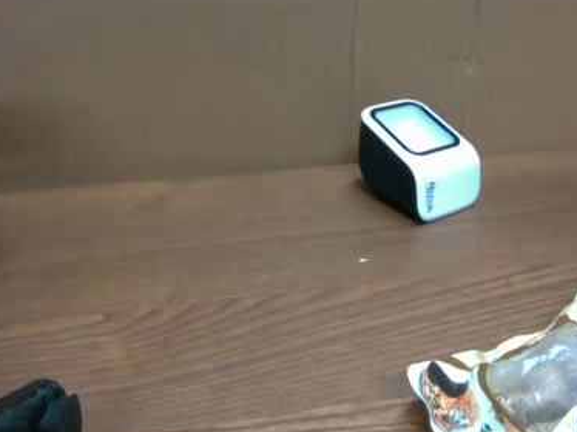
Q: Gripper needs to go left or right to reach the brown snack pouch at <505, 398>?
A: right
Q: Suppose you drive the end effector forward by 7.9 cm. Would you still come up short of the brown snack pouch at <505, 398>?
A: yes
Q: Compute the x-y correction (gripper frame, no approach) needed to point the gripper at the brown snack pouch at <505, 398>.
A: 10.6 cm to the right and 13.0 cm down
